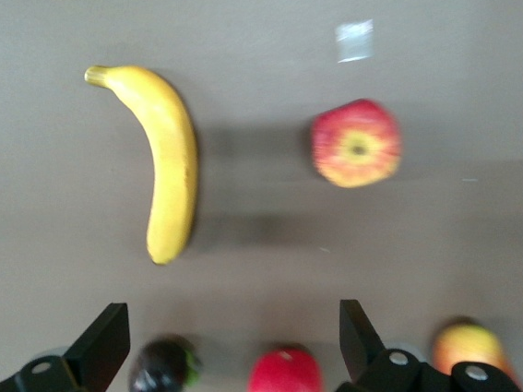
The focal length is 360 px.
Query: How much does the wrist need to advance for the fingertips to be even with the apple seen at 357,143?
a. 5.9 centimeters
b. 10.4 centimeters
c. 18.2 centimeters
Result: b
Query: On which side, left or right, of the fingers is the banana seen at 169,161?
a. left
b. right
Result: a
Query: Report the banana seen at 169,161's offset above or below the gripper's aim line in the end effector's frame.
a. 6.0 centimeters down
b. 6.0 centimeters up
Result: b
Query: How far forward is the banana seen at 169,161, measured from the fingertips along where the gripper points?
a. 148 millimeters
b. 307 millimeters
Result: a
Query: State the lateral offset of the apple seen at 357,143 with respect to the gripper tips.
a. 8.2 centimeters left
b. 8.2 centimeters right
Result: b
